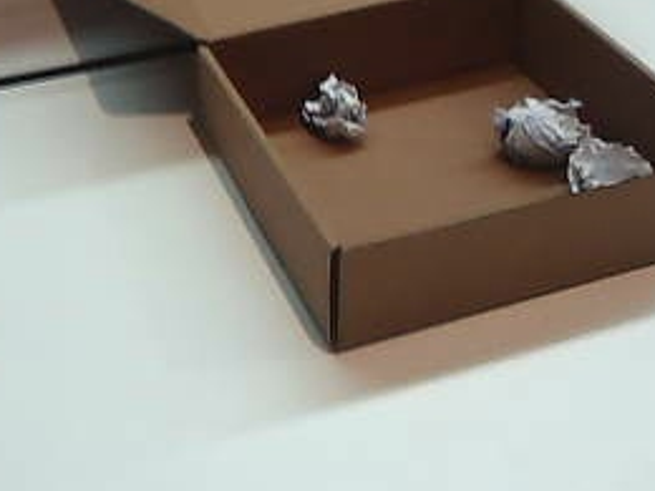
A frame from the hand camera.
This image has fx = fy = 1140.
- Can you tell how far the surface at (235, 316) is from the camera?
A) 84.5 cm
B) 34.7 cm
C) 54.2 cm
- C)
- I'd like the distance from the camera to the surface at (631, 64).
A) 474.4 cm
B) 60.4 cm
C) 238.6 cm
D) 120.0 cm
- B)
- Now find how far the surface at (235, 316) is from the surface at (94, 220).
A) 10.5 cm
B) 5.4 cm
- A)
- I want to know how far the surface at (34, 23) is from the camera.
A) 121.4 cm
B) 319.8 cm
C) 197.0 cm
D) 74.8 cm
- D)
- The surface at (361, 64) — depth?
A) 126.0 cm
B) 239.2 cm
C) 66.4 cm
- C)
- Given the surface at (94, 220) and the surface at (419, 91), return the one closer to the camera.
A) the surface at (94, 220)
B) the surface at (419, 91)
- A)
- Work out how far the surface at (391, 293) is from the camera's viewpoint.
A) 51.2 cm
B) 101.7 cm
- A)
